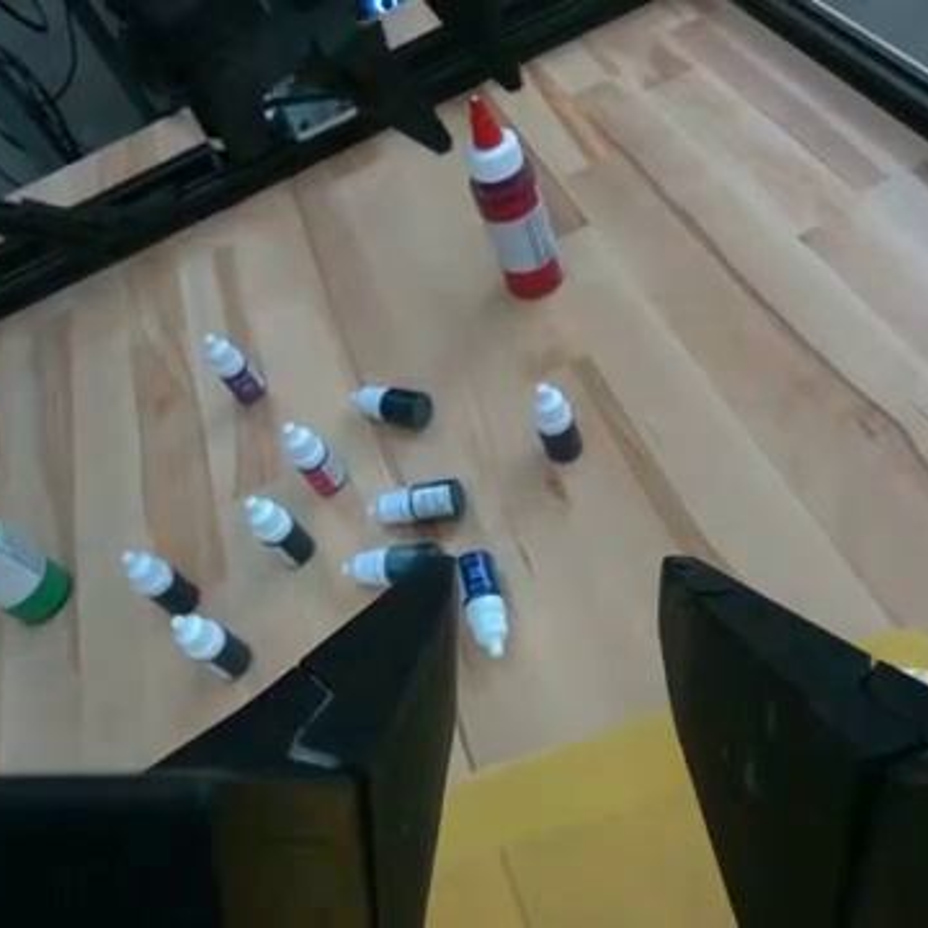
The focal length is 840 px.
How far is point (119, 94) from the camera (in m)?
2.148
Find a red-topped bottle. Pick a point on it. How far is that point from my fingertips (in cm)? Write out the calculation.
Where the fingertips would meet: at (577, 601), depth ≈ 10.9 cm
Red-topped bottle: at (503, 171), depth ≈ 42.1 cm
Forward = object depth − fingertip depth = 42.1 − 10.9 = 31.2 cm
Right of the fingertips ≈ -0.6 cm
Down from the fingertips ≈ -16.2 cm
Distance = √(forward² + right² + down²) = √(31.2² + (-0.6)² + (-16.2)²) = 35.2 cm
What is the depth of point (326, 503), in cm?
44.3
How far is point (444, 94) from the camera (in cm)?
63.8
